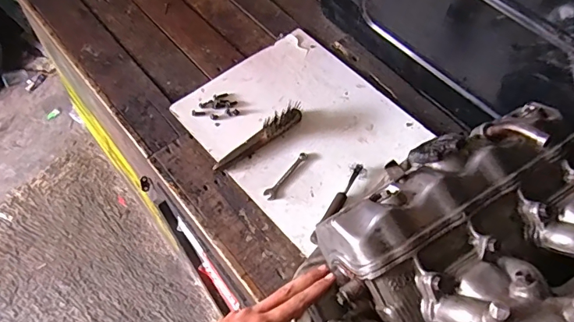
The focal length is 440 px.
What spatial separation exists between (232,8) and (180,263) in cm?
78.6

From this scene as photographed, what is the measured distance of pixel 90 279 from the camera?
1330 millimetres

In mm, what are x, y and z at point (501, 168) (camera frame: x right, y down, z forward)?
(230, 8, 485)

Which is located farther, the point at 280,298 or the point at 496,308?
the point at 280,298

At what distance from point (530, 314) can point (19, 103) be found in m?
1.954

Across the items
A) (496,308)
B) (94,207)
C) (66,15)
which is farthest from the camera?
(94,207)

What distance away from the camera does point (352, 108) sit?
2.982 ft

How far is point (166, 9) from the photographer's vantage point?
1038mm

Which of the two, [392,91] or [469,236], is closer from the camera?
[469,236]

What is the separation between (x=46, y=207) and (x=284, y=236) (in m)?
1.058

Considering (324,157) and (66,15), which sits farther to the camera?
(66,15)

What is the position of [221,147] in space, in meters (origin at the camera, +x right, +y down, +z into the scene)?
(-0.125, -0.025, 0.837)

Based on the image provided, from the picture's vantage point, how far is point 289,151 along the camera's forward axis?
835 mm

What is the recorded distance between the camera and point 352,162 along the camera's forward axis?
2.728 feet

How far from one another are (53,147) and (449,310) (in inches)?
64.66

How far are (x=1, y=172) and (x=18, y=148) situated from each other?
4.32 inches

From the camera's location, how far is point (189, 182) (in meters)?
0.803

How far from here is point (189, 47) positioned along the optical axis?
0.982m

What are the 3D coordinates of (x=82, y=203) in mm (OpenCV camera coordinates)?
(-696, 143, 1463)

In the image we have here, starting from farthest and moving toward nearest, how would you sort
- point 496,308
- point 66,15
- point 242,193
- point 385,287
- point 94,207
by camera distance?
point 94,207 > point 66,15 > point 242,193 > point 385,287 > point 496,308

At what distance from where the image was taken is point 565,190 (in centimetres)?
48.5

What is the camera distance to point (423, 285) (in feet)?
1.409

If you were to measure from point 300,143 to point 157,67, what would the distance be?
36.4 centimetres
